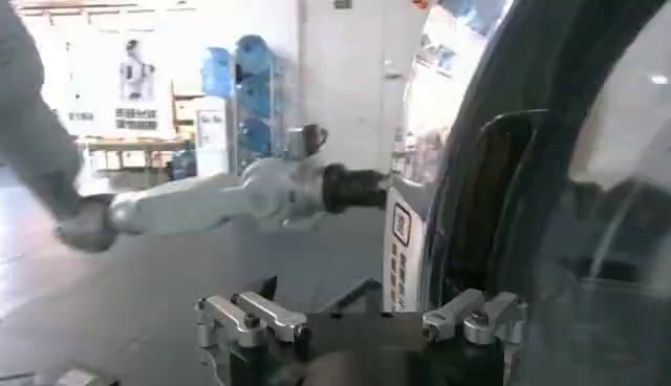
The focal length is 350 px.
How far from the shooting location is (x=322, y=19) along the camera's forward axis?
156.56 inches

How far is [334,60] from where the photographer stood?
13.223ft

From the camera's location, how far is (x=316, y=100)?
4.08 metres

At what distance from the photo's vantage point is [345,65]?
4037mm

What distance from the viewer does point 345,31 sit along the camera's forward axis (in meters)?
3.99

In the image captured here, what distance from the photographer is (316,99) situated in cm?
408.2

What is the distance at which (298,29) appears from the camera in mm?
3990

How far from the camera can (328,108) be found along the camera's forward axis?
13.432 feet
